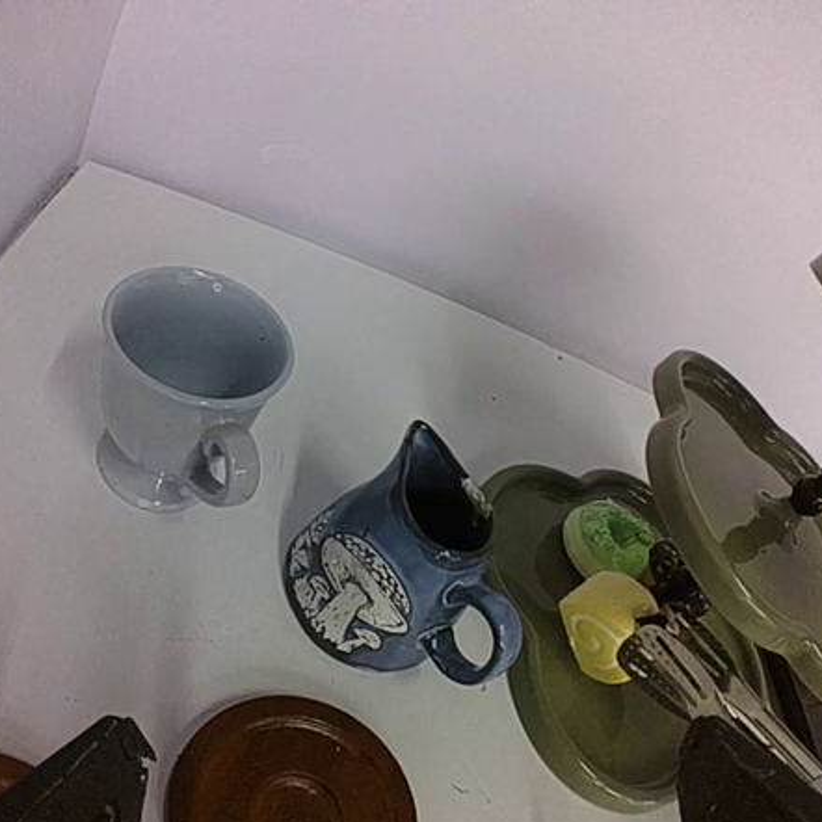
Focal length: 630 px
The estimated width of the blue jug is 0.111 meters.
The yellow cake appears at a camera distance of 0.326 meters.
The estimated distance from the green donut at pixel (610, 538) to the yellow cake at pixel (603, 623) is 0.098 meters.
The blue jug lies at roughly 0.266 meters from the camera.
